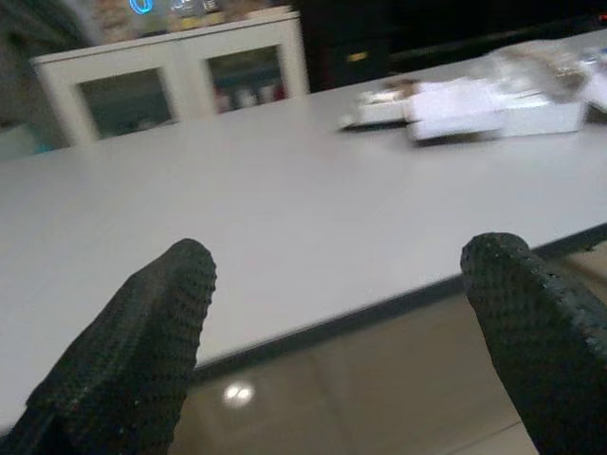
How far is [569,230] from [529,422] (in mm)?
233

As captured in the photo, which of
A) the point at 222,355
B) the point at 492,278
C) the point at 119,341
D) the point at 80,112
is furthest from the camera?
the point at 80,112

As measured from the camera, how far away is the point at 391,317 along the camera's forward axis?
238mm

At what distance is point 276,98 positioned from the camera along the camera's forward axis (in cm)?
127.2

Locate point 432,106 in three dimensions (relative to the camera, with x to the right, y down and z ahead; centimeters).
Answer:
(14.4, -13.8, 44.0)

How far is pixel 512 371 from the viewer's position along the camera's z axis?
7.8cm

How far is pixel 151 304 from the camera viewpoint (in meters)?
0.07

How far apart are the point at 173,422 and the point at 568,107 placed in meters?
0.49

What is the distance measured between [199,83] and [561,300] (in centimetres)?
121.7

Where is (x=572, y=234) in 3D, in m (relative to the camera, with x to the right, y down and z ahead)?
(0.178, 0.005, 0.256)

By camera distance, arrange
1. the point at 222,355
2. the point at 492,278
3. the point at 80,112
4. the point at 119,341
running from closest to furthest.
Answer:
the point at 119,341 < the point at 492,278 < the point at 222,355 < the point at 80,112

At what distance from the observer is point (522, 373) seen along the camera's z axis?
0.07 m

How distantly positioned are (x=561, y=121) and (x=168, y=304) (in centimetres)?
47.7

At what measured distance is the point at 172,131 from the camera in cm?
69.3

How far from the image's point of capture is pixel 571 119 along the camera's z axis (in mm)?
415

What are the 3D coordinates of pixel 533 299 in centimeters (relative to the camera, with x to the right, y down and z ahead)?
(4.3, 1.4, 7.3)

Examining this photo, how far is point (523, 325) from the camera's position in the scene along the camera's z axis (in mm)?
75

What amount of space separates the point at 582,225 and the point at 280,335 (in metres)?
0.22

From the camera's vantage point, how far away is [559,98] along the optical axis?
430 millimetres

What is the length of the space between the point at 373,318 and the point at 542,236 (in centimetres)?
13.0

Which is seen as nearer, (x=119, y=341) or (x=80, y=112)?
(x=119, y=341)

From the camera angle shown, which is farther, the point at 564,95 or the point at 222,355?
the point at 564,95

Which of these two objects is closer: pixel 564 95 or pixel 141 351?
pixel 141 351
